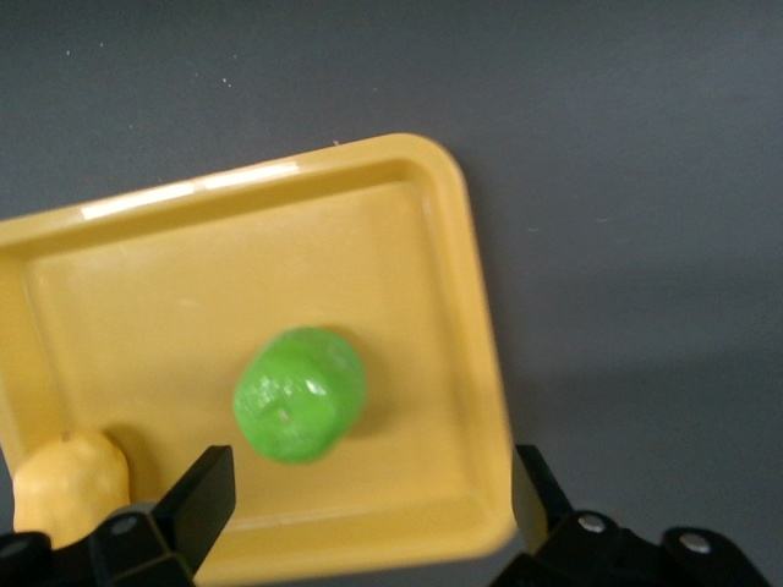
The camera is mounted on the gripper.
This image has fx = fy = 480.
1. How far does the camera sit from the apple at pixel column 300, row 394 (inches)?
9.5 inches from the camera.
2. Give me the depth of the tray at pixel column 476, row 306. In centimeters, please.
Approximately 27.2 centimeters.
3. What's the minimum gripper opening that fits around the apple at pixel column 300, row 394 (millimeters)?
Maybe 82 millimeters.
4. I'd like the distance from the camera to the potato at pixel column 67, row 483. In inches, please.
That's 11.6 inches.
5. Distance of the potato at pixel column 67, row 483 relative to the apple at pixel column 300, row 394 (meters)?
Close to 0.179 meters.
